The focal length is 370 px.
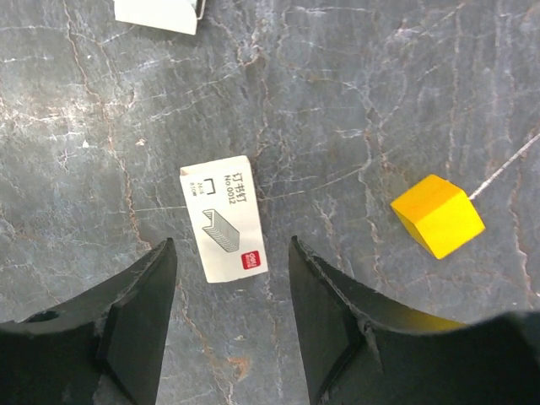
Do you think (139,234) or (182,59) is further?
(139,234)

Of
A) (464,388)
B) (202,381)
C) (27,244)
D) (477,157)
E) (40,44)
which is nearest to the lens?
(464,388)

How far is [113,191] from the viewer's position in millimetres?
164

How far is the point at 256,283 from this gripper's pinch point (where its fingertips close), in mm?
56

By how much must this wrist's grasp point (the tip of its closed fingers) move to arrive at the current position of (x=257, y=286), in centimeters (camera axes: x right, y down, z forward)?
(0.9, 2.8, 4.8)

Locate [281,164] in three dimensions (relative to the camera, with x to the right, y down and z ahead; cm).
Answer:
(0.5, -1.8, 17.3)

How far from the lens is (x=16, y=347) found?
0.140 feet

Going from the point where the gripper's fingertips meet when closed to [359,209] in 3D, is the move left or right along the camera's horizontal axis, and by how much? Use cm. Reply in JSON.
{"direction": "right", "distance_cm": 6.1}

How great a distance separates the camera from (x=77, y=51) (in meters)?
0.140

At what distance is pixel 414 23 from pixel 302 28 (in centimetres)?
4.8

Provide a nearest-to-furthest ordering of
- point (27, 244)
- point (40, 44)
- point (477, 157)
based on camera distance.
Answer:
point (40, 44)
point (27, 244)
point (477, 157)

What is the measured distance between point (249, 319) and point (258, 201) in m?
0.072

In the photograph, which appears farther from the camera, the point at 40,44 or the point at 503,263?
the point at 503,263

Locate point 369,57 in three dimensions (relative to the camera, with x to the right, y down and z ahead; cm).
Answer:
(4.3, -6.2, 16.2)

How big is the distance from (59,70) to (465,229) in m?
0.189

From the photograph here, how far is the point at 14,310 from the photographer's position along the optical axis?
0.178 meters

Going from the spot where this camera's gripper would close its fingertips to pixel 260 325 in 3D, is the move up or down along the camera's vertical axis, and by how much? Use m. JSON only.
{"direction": "down", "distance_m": 0.053}

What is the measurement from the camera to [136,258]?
179mm

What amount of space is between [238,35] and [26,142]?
102mm

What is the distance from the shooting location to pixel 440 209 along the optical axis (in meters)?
0.167

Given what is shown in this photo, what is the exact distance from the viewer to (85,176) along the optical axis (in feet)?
0.522

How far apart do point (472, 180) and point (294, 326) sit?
122 millimetres

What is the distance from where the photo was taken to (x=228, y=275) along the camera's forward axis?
170mm

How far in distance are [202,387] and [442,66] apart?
0.216 meters

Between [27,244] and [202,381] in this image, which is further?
[202,381]

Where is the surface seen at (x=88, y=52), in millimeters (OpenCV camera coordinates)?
(-74, -61, 141)

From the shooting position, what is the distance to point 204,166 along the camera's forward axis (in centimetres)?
15.9
